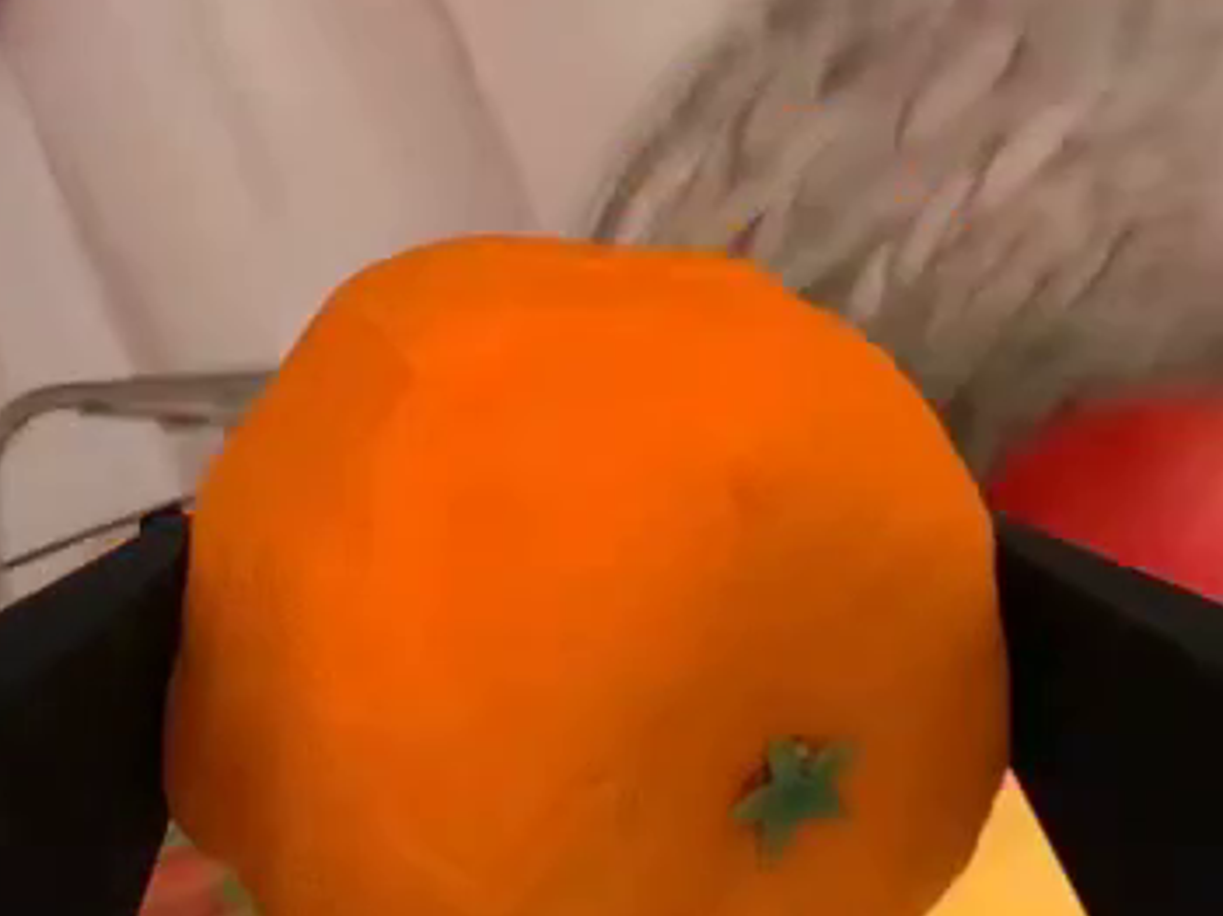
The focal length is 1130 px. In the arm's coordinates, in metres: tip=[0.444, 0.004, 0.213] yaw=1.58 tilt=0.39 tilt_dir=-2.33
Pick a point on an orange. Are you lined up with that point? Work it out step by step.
Orange: pixel (588, 617)
Where the gripper would land: (609, 552)
Gap right in the image ≈ 0.006 m
Gap up in the image ≈ 0.005 m (measured in the arm's xy plane; from this camera angle, the point appears below the landing spot)
Image right, in the arm's axes = (cos(yaw), sin(yaw)) = (cos(1.58), sin(1.58)) = (-0.009, 1.000)
Image up, in the arm's axes = (-sin(yaw), cos(yaw)) = (-1.000, -0.009)
Move = gap right * image right + gap up * image up = 0.006 * (-0.009, 1.000) + 0.005 * (-1.000, -0.009) = (-0.005, 0.006) m
Goal = tip + move = (0.444, 0.004) + (-0.005, 0.006) = (0.439, 0.010) m
Length of the move = sqrt((-0.005)^2 + 0.006^2) = 0.008 m
Lined up (within 0.02 m)? 0.008 < 0.02, so yes
